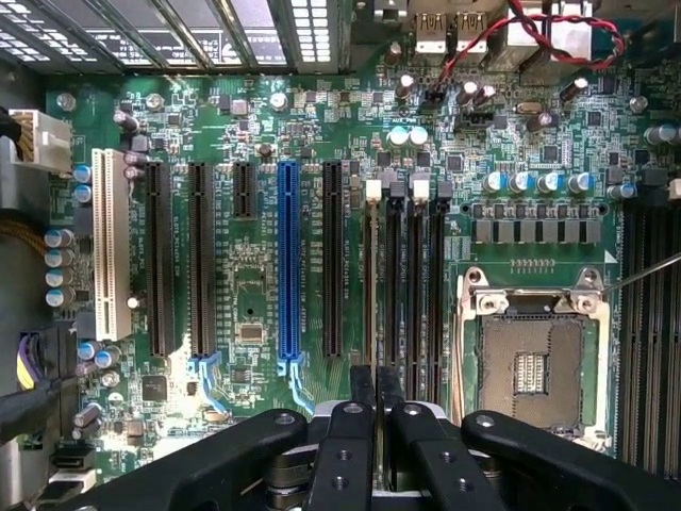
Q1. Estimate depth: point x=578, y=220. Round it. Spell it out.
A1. eight inches

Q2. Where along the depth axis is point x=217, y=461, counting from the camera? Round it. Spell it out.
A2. three inches

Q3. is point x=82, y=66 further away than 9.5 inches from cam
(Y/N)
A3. N

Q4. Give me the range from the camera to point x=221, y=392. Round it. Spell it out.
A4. eight inches

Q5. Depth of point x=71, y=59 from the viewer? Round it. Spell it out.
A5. seven inches

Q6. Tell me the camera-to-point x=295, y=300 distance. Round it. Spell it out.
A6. eight inches

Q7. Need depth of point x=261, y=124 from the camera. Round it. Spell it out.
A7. eight inches

